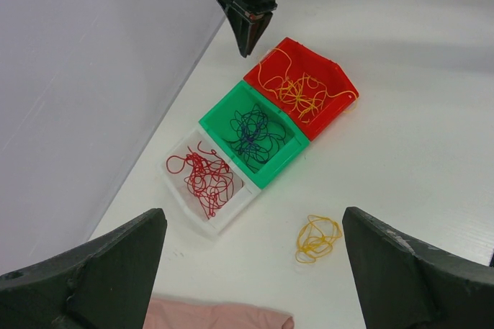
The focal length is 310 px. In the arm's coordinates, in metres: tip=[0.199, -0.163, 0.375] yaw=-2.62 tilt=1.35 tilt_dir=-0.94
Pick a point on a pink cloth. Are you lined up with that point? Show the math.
Pink cloth: pixel (181, 324)
Going straight down, the gripper lands at: (362, 285)
Offset right in the picture: about -0.290 m
Offset up in the picture: about -0.050 m
Picture right, in the arm's axes = (cos(yaw), sin(yaw)) = (cos(-2.62), sin(-2.62)) = (-0.867, -0.498)
Picture up, in the arm's axes = (-sin(yaw), cos(yaw)) = (0.498, -0.867)
Move = offset right * picture right + offset up * picture up = -0.290 * (-0.867, -0.498) + (-0.050) * (0.498, -0.867) = (0.227, 0.188) m
New position = tip + move = (0.199, -0.163) + (0.227, 0.188) = (0.426, 0.025) m
Distance to move = sqrt(0.227^2 + 0.188^2) = 0.295 m
Lined up (within 0.02 m)? 0.295 >= 0.02, so no
